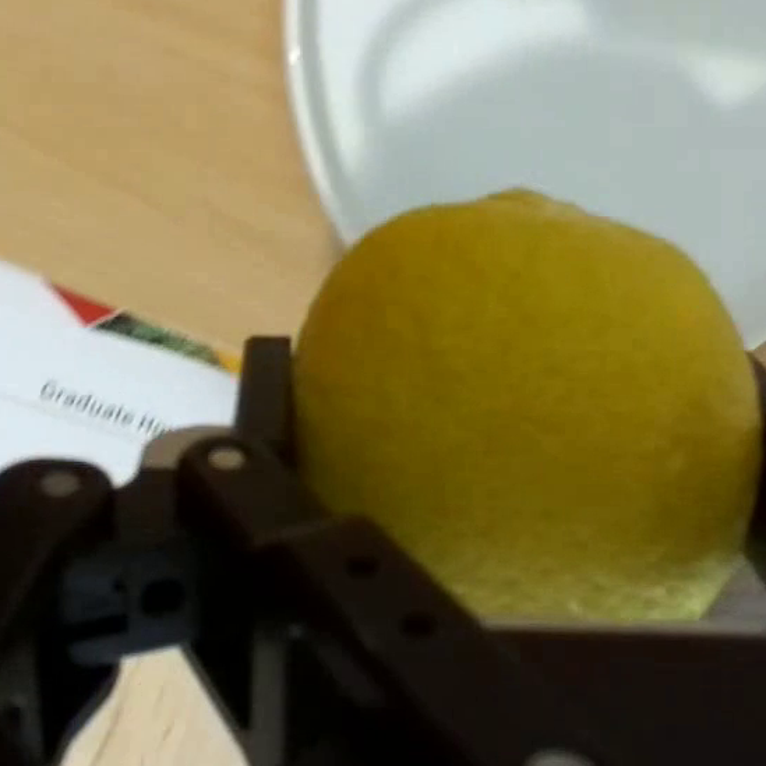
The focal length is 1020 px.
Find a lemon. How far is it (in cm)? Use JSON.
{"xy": [526, 402], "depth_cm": 12.7}
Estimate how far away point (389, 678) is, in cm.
8.0
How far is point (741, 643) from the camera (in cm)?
9.6
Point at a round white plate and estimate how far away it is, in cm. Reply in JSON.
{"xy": [607, 9], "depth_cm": 35.7}
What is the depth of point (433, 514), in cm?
12.7
